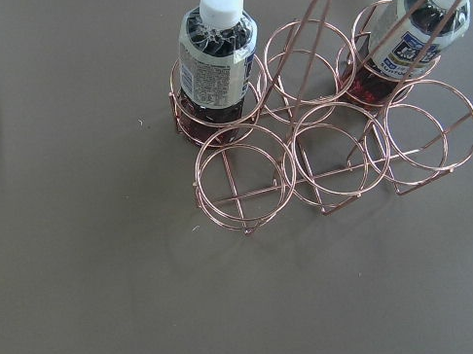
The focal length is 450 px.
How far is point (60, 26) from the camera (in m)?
0.541
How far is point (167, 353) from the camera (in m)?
0.454
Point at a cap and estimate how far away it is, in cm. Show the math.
Position in the image: (221, 2)
Edges: (200, 4), (242, 4)
Size in the image = 242 - 200 = 42 px
True size: about 3.0 cm
Distance = focal length * true size / size in the image = 450 * 3.0 / 42 = 32.1 cm
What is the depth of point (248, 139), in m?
0.516
